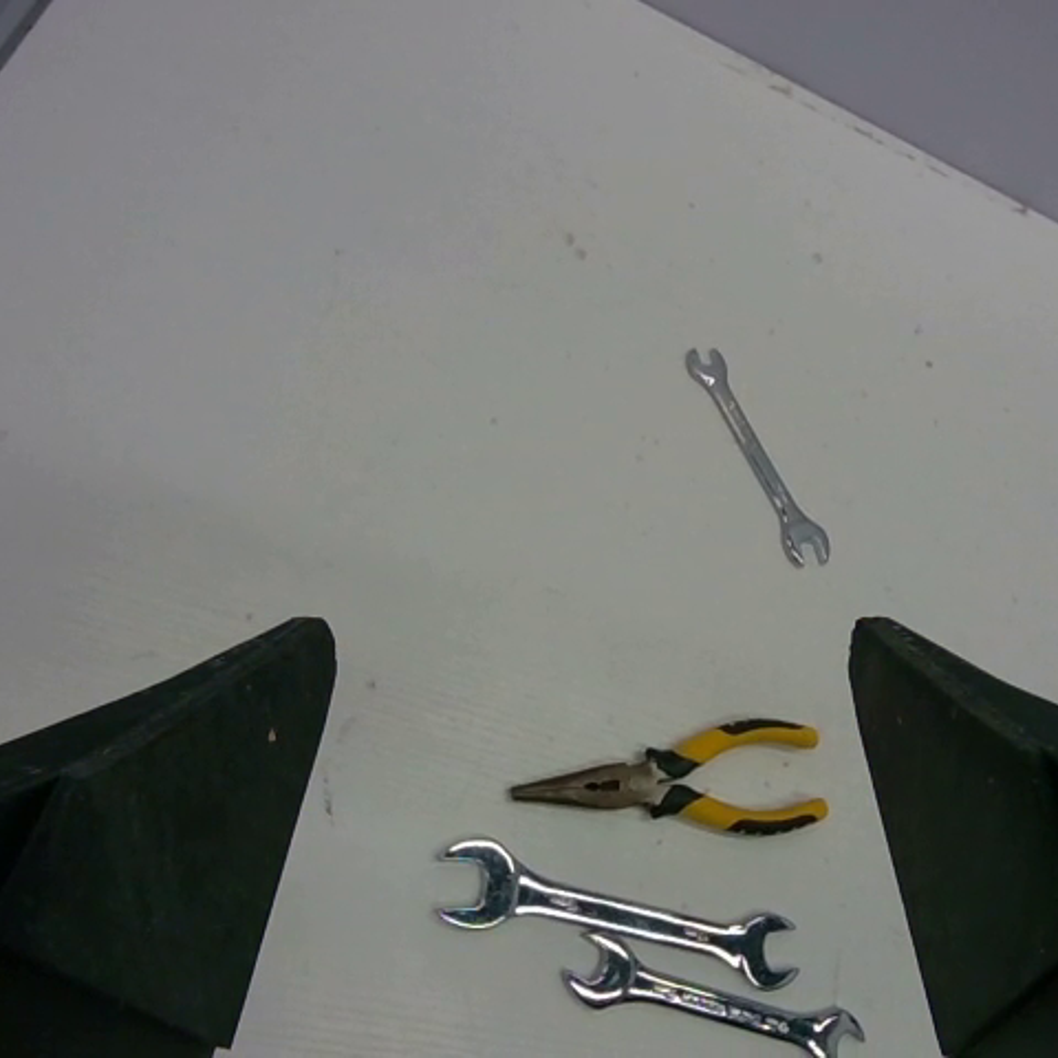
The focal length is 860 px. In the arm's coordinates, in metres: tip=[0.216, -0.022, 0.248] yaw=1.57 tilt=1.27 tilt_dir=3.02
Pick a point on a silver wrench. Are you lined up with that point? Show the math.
Silver wrench: pixel (620, 979)
Spot straight below the gripper: (401, 778)
Offset right in the image ≈ 0.104 m
Offset up in the image ≈ -0.085 m
Image right, in the arm's axes = (cos(yaw), sin(yaw)) = (cos(1.57), sin(1.57)) = (0.001, 1.000)
Image up, in the arm's axes = (-sin(yaw), cos(yaw)) = (-1.000, 0.001)
Move = offset right × image right + offset up × image up = 0.104 × (0.001, 1.000) + (-0.085) × (-1.000, 0.001) = (0.085, 0.104) m
Goal = tip + move = (0.216, -0.022) + (0.085, 0.104) = (0.301, 0.082) m
Length of the move = √(0.085² + 0.104²) = 0.134 m
Lined up (within 0.02 m)? 0.134 ≥ 0.02, so no
